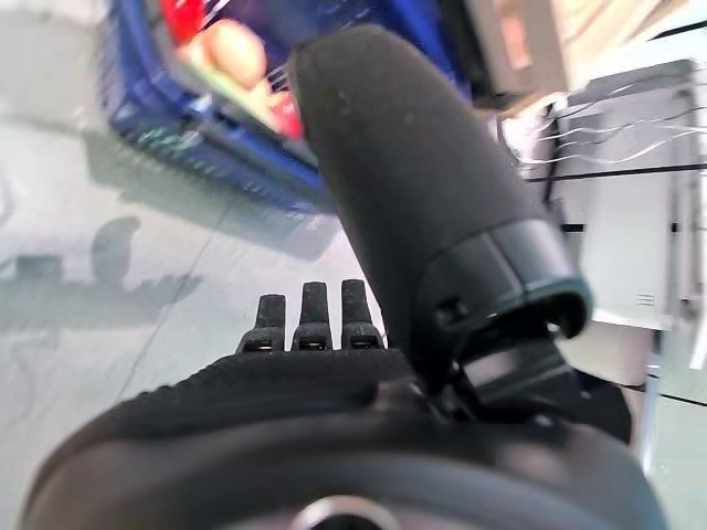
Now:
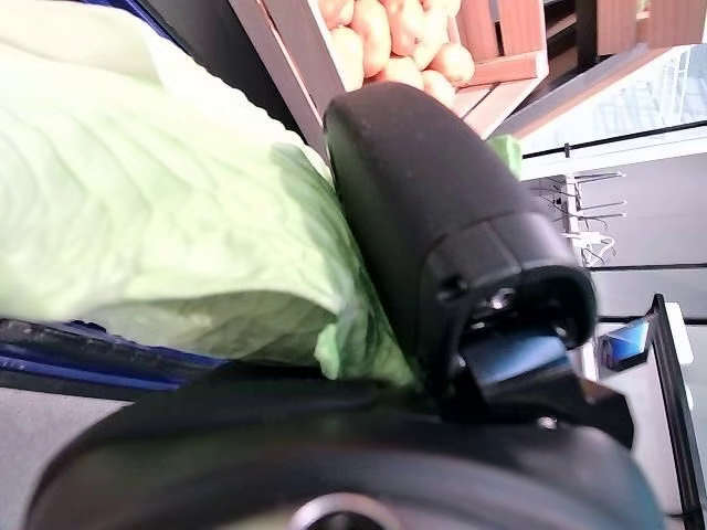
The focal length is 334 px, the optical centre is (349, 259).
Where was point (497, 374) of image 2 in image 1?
moved
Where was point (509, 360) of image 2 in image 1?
moved
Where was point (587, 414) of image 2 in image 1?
on the gripper
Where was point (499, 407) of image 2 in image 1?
on the gripper
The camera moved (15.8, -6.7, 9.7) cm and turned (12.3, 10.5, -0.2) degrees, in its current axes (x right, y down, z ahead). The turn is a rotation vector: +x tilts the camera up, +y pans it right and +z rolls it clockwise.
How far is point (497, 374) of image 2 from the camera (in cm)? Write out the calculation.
Same point in image 1: it moved, so can't triangulate
Depth by eye ≈ 5.5 cm
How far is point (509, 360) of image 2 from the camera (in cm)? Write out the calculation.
Same point in image 1: it moved, so can't triangulate
Depth by eye ≈ 5.5 cm
